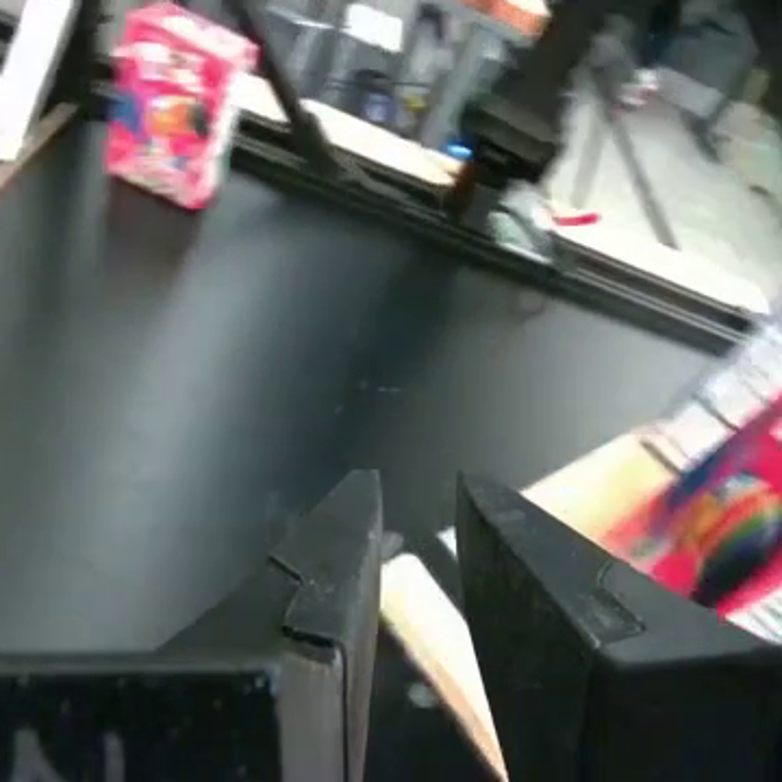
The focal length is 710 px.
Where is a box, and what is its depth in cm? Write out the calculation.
Position in the image: (183, 61)
Opposite edges: (117, 89), (235, 120)
Size in the image = sqrt((235 - 117)^2 + (120 - 89)^2) = 122 px
Real size ≈ 8.3 cm
Depth = focal length * real size / size in the image = 710 * 8.3 / 122 = 48.3 cm
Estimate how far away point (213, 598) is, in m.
0.342
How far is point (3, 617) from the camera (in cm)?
30.0
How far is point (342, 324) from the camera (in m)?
0.516
